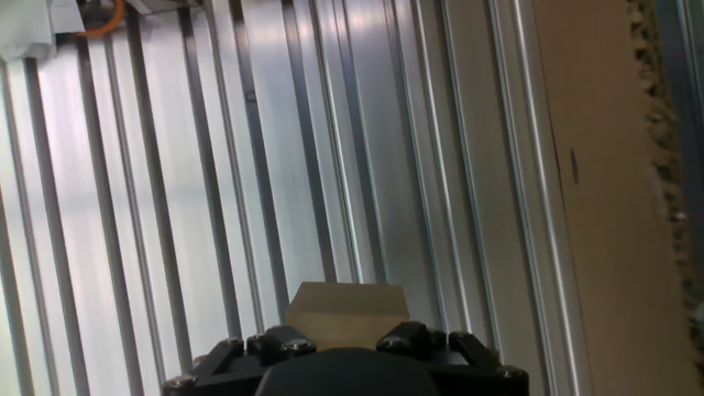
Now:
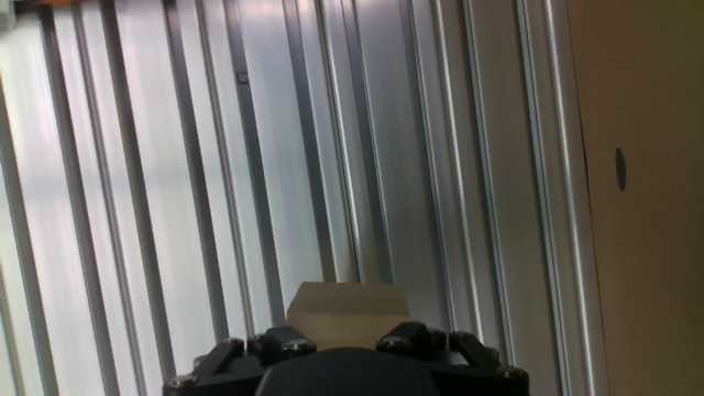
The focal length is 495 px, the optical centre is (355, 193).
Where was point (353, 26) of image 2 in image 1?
[349, 55]
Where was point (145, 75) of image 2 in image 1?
[167, 99]
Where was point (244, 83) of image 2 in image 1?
[252, 101]
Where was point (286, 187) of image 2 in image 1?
[290, 197]
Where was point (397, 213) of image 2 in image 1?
[390, 221]
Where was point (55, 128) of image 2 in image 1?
[88, 146]
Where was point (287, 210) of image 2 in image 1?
[291, 218]
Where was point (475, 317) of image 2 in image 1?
[465, 317]
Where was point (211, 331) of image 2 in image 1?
[222, 328]
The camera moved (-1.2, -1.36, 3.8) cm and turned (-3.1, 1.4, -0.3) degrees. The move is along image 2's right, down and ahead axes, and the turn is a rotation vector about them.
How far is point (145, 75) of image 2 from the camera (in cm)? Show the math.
Same point in image 1: (167, 99)
Lens distortion: small
Without the rotation = (167, 99) rotated by (3.1, -1.4, 0.3) degrees = (151, 69)
Parallax in x = 151 - 145 = 6 px, too small to triangulate
Depth ≈ 33.3 cm
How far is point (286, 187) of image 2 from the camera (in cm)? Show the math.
Same point in image 1: (290, 197)
Lens distortion: small
Without the rotation = (290, 197) rotated by (3.1, -1.4, 0.3) degrees = (278, 170)
Parallax in y = 170 - 187 = -17 px
Pixels from centre = 170 - 193 = -23 px
Depth = (focal length × move down - pixels from centre × move ahead) / parallax = (495 × (-1.36) - (-23) × 3.8) / (-17) = (-673.2 - (-87.4)) / (-17) = -585.8 / (-17) = 34.5 cm
